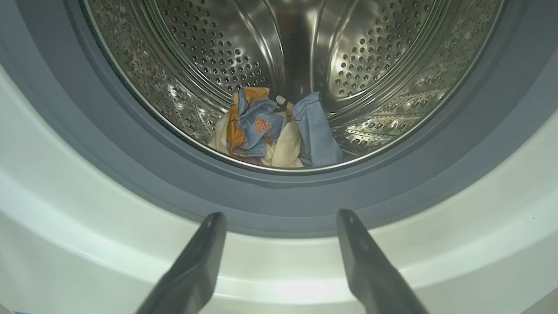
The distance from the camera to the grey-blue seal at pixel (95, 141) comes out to 174 millimetres.
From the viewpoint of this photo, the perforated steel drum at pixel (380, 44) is 438 millimetres away.
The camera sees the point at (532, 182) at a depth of 189 millimetres.
